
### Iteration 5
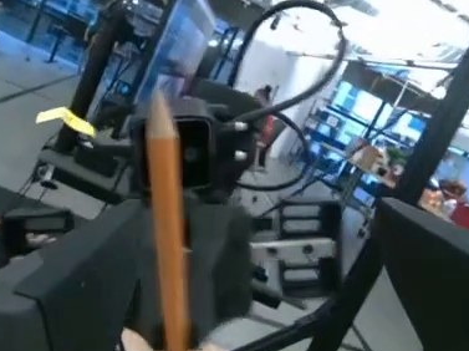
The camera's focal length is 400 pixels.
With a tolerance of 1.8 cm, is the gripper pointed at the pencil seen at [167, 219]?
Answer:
No
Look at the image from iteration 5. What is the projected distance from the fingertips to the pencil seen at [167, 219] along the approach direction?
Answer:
About 1.3 cm

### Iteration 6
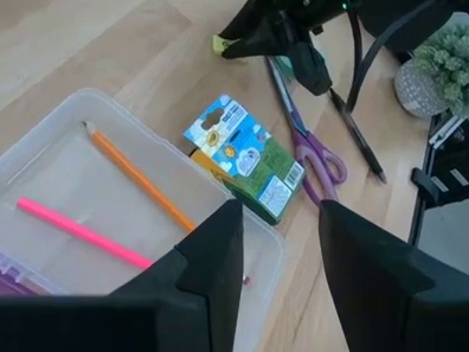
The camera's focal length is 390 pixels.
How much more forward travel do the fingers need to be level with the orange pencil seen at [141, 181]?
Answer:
About 18.7 cm

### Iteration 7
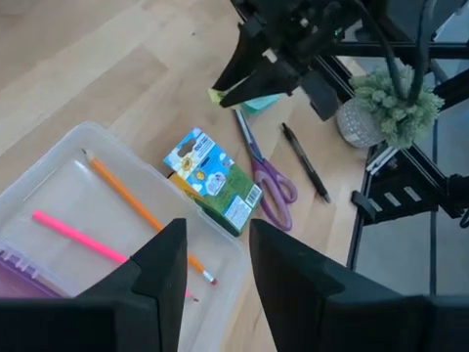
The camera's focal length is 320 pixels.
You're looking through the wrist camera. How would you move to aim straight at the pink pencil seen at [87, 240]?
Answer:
10.2 cm left and 9.0 cm down

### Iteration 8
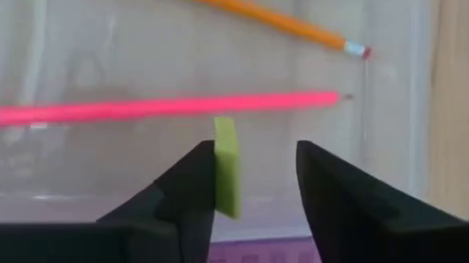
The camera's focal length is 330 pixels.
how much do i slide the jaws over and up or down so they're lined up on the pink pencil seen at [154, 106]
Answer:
4.3 cm left and 0.2 cm up
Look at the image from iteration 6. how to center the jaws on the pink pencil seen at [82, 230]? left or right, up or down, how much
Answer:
12.8 cm left and 9.0 cm down
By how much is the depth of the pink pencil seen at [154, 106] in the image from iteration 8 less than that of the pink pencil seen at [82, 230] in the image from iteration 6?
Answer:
12.5 cm
